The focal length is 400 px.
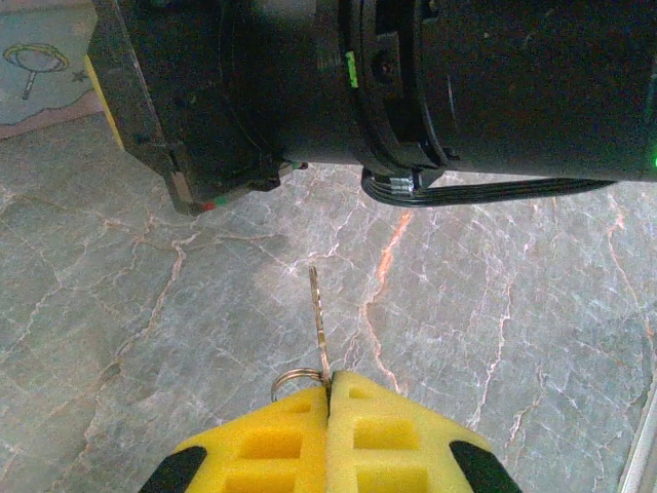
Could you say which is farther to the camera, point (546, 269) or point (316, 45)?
point (546, 269)

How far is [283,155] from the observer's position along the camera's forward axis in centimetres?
12.0

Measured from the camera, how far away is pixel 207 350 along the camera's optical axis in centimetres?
16.5

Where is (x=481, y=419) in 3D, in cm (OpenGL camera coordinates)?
(8.1, -8.8, -20.5)

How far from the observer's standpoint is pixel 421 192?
4.64 inches

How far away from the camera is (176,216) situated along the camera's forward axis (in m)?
0.183

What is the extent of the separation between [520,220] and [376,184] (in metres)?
0.214

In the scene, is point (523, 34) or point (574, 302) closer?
point (523, 34)

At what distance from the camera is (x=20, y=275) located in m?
0.149

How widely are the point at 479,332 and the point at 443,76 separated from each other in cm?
18.6

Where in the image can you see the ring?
[291,380]

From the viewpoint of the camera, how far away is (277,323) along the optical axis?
18.2 cm

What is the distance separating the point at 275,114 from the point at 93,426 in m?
0.123

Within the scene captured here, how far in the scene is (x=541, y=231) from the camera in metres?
0.293

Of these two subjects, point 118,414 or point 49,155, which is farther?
point 49,155

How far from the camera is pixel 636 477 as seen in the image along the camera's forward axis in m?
0.232

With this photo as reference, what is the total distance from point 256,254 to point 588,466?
8.48 inches

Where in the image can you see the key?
(317, 313)

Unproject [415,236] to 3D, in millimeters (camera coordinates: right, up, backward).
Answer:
(54, 6, -239)
